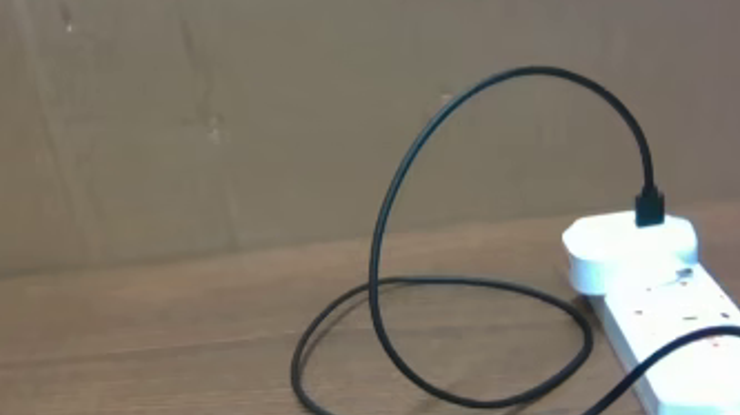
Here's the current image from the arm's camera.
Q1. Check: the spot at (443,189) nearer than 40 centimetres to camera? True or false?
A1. false

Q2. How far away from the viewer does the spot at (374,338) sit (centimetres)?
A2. It's roughly 48.2 centimetres from the lens.

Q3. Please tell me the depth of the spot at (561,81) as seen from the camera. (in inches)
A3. That's 23.2 inches.

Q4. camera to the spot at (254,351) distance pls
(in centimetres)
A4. Somewhere near 48.2 centimetres.

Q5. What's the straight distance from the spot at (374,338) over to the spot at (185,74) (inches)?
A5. roughly 10.9 inches

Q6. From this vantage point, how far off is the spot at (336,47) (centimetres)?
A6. Depth: 58.6 centimetres.

